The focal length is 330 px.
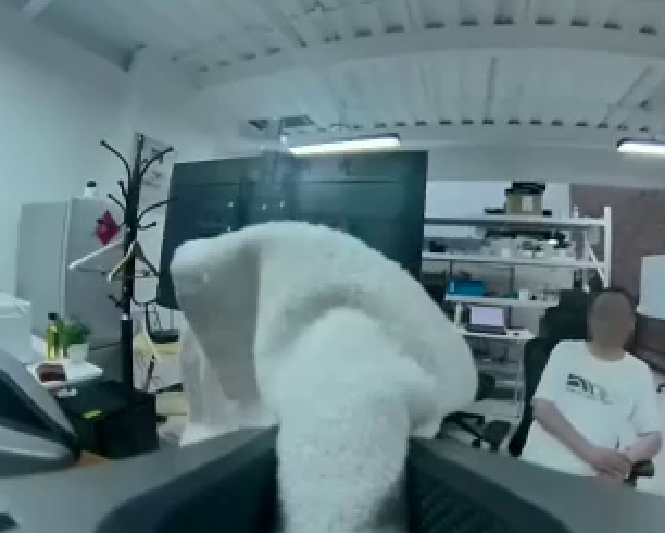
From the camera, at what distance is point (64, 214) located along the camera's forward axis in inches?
56.72

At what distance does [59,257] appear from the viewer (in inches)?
56.71

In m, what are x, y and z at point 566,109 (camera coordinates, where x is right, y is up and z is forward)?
(2.229, 1.495, 2.549)

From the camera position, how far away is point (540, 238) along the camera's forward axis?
3.058 metres

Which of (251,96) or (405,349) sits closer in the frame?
(405,349)

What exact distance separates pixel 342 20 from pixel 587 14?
5.211ft

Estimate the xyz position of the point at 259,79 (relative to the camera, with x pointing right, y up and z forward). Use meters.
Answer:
(-0.591, 1.501, 2.395)

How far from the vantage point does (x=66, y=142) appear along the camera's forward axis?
70.86 inches

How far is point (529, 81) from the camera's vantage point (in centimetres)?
225.1

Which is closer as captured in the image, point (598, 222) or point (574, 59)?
point (574, 59)

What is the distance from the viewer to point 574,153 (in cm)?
302.1

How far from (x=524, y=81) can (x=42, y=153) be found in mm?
3605

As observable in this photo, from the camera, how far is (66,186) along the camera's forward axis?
184.1 cm

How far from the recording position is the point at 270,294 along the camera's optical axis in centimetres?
11.3

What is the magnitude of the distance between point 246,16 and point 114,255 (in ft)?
5.884

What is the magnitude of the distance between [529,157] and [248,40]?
3.045 m

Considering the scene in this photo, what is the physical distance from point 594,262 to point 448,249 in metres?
1.511

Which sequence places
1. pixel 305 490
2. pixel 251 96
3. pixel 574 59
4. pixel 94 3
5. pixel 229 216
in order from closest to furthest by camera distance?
pixel 305 490 < pixel 229 216 < pixel 94 3 < pixel 574 59 < pixel 251 96

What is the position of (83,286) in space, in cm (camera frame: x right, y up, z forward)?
(-133.9, -10.9, 153.0)

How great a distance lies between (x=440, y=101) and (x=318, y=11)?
1493 millimetres

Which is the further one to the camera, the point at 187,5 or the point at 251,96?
the point at 251,96

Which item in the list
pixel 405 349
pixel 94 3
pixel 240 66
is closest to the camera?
pixel 405 349

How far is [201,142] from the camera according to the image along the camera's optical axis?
2775 mm
